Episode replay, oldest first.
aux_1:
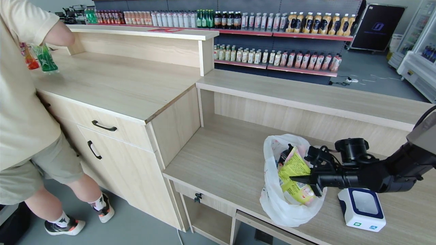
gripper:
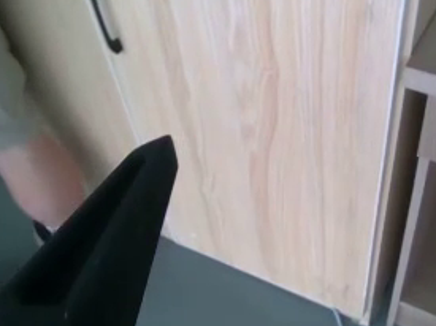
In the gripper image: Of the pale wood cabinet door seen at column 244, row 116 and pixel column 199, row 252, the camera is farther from pixel column 199, row 252.
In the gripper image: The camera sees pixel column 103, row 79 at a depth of 33 inches.
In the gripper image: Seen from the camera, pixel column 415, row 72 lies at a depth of 21 inches.
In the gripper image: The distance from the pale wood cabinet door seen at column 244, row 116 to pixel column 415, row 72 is 11 inches.
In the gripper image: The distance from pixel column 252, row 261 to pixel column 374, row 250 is 12 inches.
